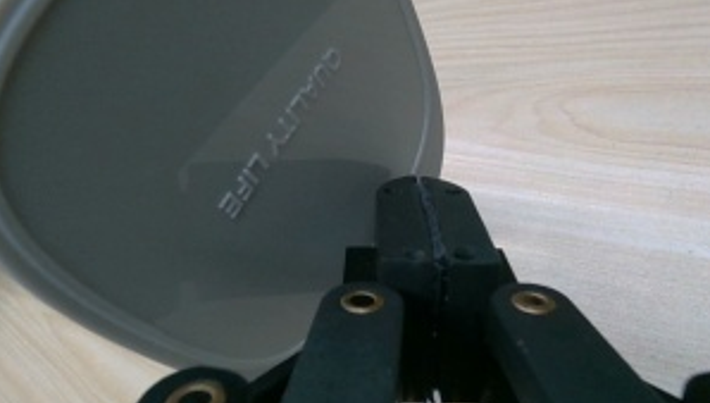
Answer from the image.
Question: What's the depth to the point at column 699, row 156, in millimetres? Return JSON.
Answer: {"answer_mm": 194}

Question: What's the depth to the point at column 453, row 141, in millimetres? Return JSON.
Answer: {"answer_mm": 257}

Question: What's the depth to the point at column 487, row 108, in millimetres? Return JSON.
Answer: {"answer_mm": 260}

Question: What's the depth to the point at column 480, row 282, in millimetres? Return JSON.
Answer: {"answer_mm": 78}

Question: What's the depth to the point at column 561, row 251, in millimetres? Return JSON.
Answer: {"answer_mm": 198}

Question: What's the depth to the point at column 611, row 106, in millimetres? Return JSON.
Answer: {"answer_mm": 225}

